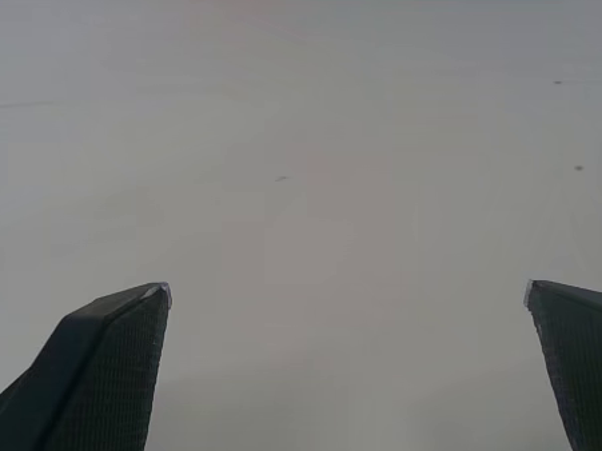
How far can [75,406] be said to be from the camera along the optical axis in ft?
0.20

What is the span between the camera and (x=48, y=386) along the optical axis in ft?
0.21

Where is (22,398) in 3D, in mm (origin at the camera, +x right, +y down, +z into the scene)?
(-34, 21, 62)

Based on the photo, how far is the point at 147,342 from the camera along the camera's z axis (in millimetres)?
89

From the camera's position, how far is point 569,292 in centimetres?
8.9

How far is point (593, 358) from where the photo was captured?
7.9 cm

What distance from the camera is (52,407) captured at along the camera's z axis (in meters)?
0.06

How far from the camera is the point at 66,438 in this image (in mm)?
61

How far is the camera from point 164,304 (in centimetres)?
9.9

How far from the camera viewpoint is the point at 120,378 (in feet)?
0.25
